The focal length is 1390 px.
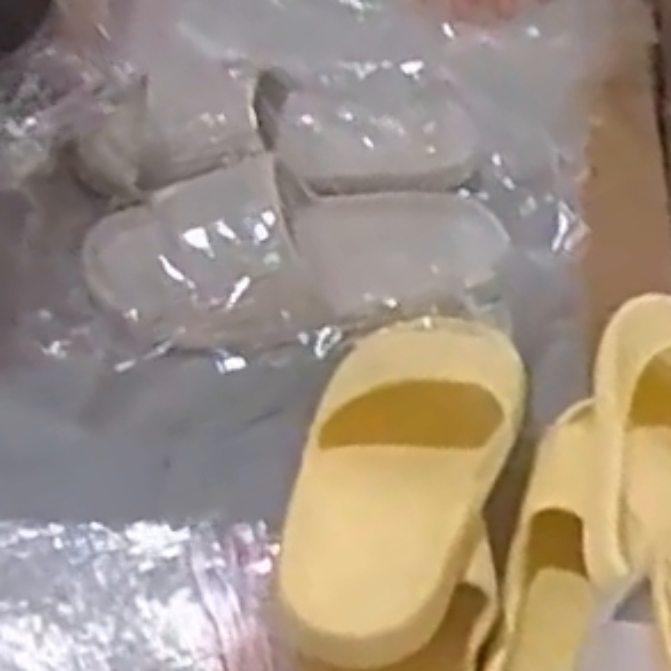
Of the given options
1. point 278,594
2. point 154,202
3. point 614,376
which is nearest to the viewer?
point 278,594

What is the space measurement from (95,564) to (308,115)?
0.37 meters

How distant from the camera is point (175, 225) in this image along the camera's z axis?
88.6cm

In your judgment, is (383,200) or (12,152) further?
(383,200)

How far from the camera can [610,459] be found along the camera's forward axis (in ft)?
2.61

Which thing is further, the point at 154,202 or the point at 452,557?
the point at 154,202

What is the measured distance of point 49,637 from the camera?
0.72 metres

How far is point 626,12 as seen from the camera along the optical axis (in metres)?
1.08

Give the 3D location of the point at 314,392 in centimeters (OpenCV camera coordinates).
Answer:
(-1.3, 3.4, 84.8)

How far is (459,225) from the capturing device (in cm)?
91.3

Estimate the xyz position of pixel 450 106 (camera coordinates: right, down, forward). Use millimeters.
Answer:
(80, -161, 979)

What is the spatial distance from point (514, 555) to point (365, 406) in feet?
0.37

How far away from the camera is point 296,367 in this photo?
2.783ft

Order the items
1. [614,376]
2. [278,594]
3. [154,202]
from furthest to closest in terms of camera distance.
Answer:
[154,202]
[614,376]
[278,594]

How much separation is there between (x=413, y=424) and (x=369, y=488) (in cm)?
4.5

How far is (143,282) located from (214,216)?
62mm

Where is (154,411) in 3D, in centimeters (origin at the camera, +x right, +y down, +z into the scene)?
(-10.9, 4.6, 83.4)

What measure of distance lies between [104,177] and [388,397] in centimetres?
29.2

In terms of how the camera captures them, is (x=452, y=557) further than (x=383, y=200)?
No

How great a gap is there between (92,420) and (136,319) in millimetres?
66

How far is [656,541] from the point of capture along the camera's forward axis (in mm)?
710

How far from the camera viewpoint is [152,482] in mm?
827

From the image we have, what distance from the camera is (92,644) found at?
72.4 centimetres
